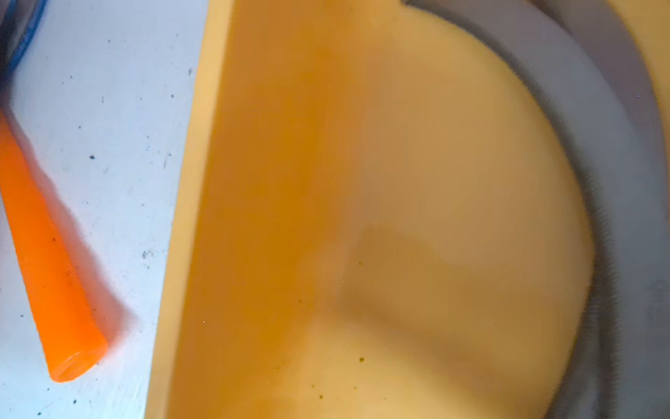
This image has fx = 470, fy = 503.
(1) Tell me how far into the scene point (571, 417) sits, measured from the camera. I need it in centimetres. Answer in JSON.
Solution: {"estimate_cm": 13.7}
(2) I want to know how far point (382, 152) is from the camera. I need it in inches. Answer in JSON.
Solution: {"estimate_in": 6.7}
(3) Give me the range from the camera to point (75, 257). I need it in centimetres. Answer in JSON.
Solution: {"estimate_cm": 21.1}
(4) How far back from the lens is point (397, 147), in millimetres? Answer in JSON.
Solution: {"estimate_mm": 168}
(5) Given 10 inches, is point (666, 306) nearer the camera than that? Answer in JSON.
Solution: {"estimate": true}
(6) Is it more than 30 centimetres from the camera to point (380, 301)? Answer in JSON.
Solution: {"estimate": false}
